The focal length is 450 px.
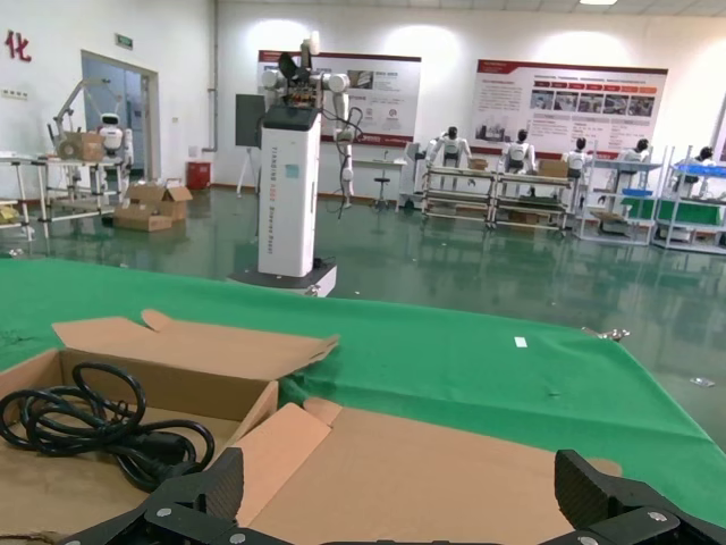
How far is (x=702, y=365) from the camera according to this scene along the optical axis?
2551 millimetres

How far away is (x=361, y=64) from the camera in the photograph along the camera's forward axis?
6543mm

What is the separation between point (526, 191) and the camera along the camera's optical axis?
6160mm

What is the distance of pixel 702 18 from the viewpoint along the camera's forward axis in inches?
228.10

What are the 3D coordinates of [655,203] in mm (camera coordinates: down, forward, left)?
(-872, 5381, -3541)

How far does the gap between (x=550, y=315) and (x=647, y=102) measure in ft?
15.52

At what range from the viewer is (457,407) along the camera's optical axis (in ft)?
1.66

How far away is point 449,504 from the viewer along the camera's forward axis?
1.109 ft

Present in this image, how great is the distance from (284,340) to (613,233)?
20.690 feet

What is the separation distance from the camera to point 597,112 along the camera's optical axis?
6208 mm

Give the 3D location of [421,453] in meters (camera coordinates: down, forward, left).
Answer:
(0.165, 0.410, -0.052)

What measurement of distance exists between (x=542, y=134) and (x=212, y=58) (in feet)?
17.06

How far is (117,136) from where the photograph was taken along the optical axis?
4.84 meters

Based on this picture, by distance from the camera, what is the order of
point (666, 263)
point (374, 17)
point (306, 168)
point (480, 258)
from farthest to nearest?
point (374, 17), point (666, 263), point (480, 258), point (306, 168)

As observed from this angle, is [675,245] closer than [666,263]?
No

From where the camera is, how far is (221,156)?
7187 mm

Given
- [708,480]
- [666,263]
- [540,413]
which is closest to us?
[708,480]

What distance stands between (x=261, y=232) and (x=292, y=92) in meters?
0.82

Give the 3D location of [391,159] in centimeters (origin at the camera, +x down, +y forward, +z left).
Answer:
(-176.8, 680.7, -40.4)

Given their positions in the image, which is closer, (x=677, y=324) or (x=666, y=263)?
(x=677, y=324)

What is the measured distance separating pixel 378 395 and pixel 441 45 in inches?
269.50

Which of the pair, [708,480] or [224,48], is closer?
[708,480]

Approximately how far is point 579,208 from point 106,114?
604.9 centimetres
